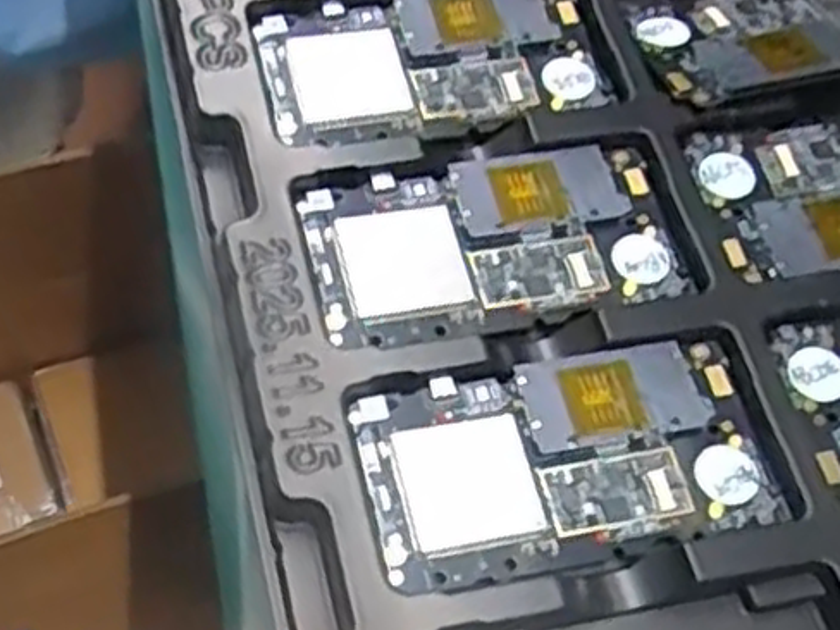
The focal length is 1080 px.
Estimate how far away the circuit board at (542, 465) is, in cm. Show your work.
Endpoints: (367, 501), (756, 415)
True span ≈ 12.6 cm
Span in the image = √((756 − 367)² + (501 − 415)²) = 398 px
Depth = focal length × true span ÷ span in the image = 1080 × 12.6 ÷ 398 = 34.2 cm
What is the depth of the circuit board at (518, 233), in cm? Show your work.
Endpoints: (311, 269), (673, 218)
True span ≈ 12.7 cm
Span in the image = √((673 − 311)² + (269 − 218)²) = 366 px
Depth = focal length × true span ÷ span in the image = 1080 × 12.7 ÷ 366 = 37.5 cm
